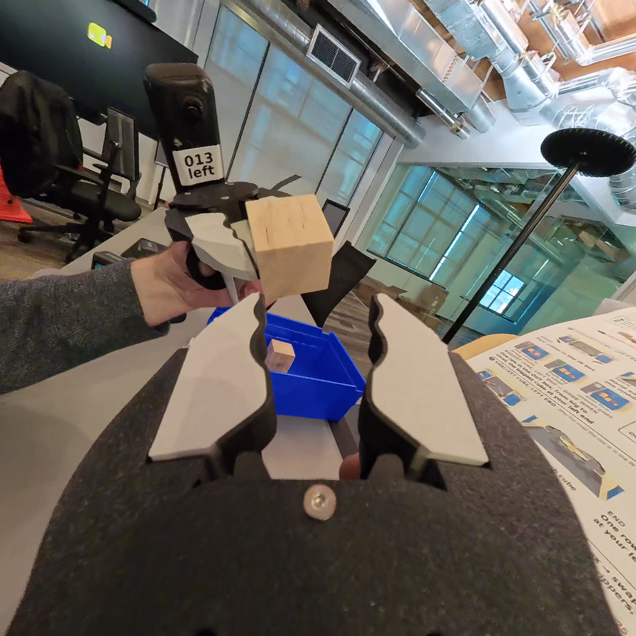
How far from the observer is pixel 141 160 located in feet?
12.01

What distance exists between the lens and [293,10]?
131.99 inches

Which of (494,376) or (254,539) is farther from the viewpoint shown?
(494,376)

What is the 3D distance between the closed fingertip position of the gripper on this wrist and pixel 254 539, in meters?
0.11

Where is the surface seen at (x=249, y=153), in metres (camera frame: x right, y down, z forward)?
(-1.144, -2.751, 4.463)

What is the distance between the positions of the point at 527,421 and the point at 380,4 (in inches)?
142.71

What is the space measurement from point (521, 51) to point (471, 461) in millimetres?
3418

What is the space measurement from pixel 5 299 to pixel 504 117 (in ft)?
14.77

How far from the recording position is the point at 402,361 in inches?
3.39

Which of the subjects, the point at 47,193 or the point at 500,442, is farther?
the point at 47,193

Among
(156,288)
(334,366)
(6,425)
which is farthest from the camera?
(334,366)

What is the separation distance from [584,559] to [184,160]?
28.9cm

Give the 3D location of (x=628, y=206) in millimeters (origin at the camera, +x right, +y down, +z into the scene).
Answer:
(3059, -1102, 2631)

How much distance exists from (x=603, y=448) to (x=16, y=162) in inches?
105.42

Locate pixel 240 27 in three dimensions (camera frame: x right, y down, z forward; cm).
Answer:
(-107.3, -405.1, 371.8)

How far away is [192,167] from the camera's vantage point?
227 mm

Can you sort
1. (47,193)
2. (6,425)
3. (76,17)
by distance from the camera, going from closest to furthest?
(6,425) → (47,193) → (76,17)

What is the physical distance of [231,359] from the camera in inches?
3.37

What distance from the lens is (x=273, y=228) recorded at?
13.2 cm

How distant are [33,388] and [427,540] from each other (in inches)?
18.84

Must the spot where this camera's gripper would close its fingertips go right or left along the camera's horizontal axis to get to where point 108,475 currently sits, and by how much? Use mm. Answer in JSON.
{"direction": "left", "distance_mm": 45}

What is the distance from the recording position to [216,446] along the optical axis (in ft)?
0.20

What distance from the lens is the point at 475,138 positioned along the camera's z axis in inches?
136.82

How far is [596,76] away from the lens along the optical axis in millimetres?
2072

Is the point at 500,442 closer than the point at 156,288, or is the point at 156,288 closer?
the point at 500,442

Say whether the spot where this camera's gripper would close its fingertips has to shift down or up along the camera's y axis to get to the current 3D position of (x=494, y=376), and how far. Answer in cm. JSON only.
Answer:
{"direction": "down", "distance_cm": 8.7}

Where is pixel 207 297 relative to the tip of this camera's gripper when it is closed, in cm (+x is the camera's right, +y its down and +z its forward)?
(-11.2, -1.0, 12.7)
